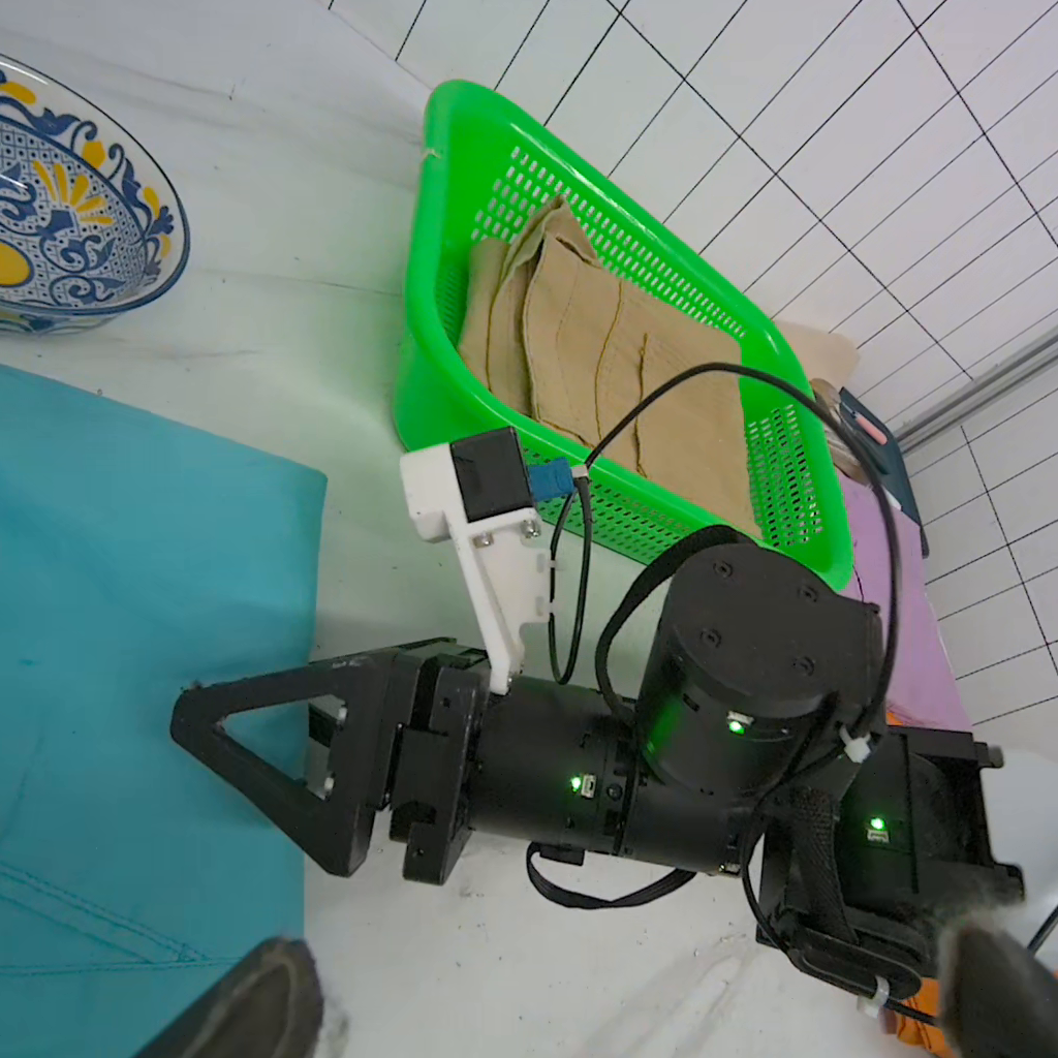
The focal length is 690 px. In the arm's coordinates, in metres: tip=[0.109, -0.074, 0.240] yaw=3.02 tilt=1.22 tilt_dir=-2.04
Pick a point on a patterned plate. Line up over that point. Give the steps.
Patterned plate: pixel (12, 209)
Spot straight below the gripper: (129, 1030)
Offset right in the image ≈ -0.143 m
Offset up in the image ≈ 0.273 m
Image right, in the arm's axes = (cos(yaw), sin(yaw)) = (cos(3.02), sin(3.02)) = (-0.993, 0.121)
Image up, in the arm's axes = (-sin(yaw), cos(yaw)) = (-0.121, -0.993)
Move = offset right * image right + offset up * image up = -0.143 * (-0.993, 0.121) + 0.273 * (-0.121, -0.993) = (0.109, -0.288) m
Target = tip + move = (0.109, -0.074) + (0.109, -0.288) = (0.218, -0.362) m
Length of the move = sqrt(0.109^2 + (-0.288)^2) = 0.308 m
Already lined up (within 0.02 m)? 0.308 >= 0.02, so no
